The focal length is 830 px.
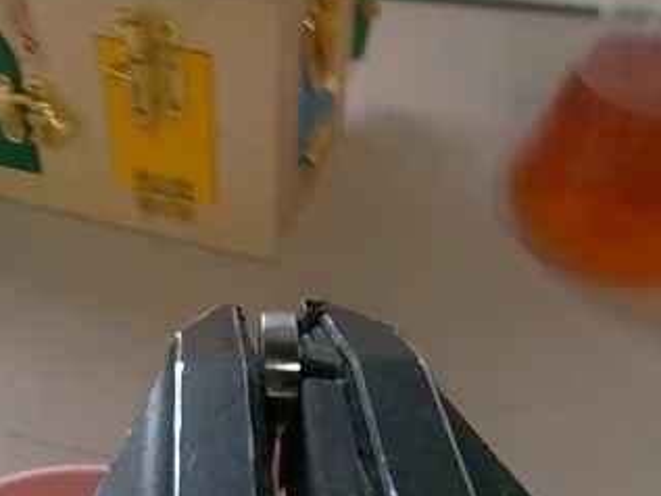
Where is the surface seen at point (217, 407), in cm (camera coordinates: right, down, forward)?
(-1.0, 1.4, 7.1)

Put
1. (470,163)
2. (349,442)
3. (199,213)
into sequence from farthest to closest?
(470,163) > (199,213) > (349,442)

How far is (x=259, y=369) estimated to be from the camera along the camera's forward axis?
81 millimetres

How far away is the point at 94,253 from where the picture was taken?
35.8 centimetres

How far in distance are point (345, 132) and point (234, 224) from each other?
115mm

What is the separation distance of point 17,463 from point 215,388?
23.6cm

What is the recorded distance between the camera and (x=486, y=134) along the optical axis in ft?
1.472

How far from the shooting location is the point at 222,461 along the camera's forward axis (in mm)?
65

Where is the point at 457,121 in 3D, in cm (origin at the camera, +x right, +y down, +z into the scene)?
(6.5, -6.6, 45.5)

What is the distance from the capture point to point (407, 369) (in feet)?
0.260

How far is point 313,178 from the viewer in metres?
0.386

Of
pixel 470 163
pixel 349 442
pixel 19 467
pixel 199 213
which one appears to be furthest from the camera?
pixel 470 163

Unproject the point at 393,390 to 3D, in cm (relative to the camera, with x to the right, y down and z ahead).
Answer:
(0.5, 1.3, 7.5)

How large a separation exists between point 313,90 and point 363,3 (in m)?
0.069

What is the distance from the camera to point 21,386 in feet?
0.992

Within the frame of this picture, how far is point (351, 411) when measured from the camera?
0.243ft

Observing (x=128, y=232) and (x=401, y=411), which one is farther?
(x=128, y=232)

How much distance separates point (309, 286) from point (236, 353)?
278 millimetres

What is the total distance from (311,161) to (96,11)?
0.119 metres

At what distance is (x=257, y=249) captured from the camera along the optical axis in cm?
35.0

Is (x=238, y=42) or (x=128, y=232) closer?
(x=238, y=42)

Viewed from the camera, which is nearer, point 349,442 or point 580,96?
point 349,442
